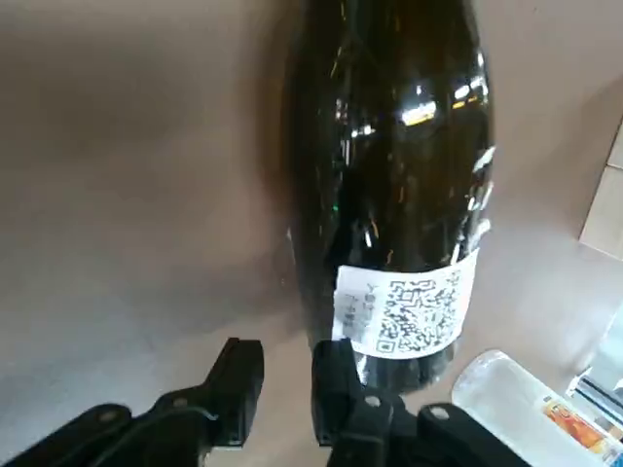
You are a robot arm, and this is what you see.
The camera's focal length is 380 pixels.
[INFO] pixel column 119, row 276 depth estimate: 0.166 meters.
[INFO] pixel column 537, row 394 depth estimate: 0.394 meters.
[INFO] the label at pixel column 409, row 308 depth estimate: 0.149 meters.
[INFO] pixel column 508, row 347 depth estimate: 0.478 meters.
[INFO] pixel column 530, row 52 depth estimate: 0.243 meters.
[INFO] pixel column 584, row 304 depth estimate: 0.567 meters.
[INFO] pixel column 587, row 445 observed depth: 0.346 meters.
